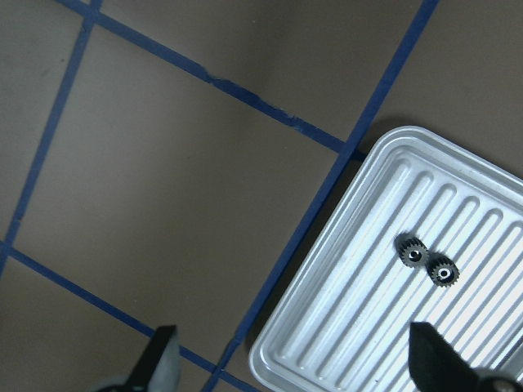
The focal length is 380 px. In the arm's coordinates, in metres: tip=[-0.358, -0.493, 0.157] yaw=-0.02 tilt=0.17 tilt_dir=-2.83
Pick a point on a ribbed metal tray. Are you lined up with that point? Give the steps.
Ribbed metal tray: at (335, 335)
Going straight down, the gripper lands at: (308, 236)
Offset right in the image: about 0.024 m
Offset up in the image: about -0.090 m
Image right, in the arm's axes = (cos(yaw), sin(yaw)) = (cos(-0.02), sin(-0.02)) = (1.000, -0.020)
Image up, in the arm's axes = (-sin(yaw), cos(yaw)) = (0.020, 1.000)
Move = offset right * image right + offset up * image up = 0.024 * (1.000, -0.020) + (-0.090) * (0.020, 1.000) = (0.022, -0.090) m
New position = tip + move = (-0.358, -0.493) + (0.022, -0.090) = (-0.336, -0.583) m
Distance to move = sqrt(0.022^2 + (-0.090)^2) = 0.093 m
Lined up (within 0.02 m)? 0.093 >= 0.02, so no
